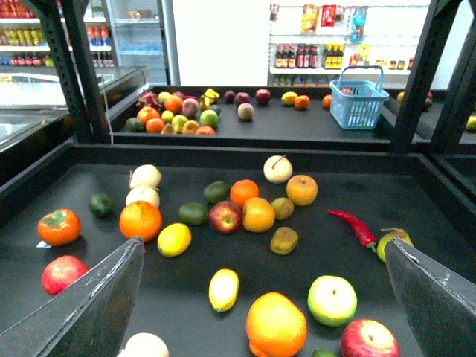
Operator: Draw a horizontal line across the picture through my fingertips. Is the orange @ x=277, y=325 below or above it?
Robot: Below.
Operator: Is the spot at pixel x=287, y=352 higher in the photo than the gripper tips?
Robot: No.
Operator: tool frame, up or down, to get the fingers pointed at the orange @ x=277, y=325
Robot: Down.
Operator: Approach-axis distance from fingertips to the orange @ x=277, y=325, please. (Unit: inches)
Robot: 8.0 inches.
